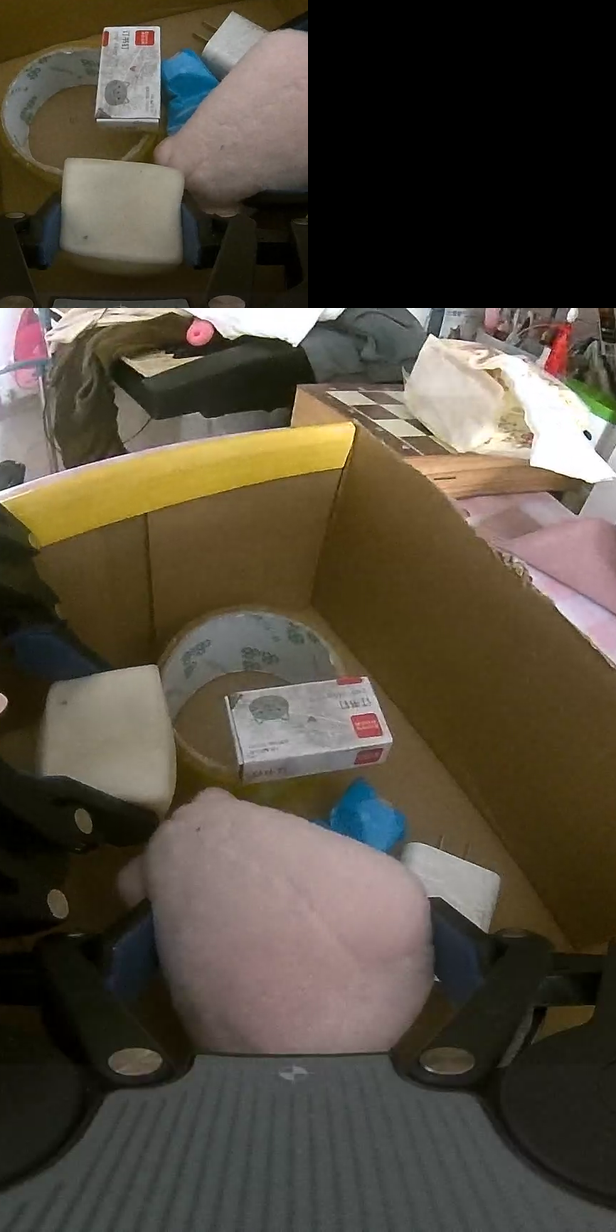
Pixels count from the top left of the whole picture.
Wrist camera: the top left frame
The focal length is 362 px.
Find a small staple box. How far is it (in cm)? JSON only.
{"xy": [129, 78], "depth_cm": 17.3}
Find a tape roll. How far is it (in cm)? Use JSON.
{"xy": [24, 92], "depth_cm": 20.7}
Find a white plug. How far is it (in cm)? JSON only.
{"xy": [228, 44], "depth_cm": 21.5}
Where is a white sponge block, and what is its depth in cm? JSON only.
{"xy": [121, 213], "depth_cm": 12.8}
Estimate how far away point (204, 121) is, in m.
0.151
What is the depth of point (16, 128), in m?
0.200
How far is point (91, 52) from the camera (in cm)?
20.3
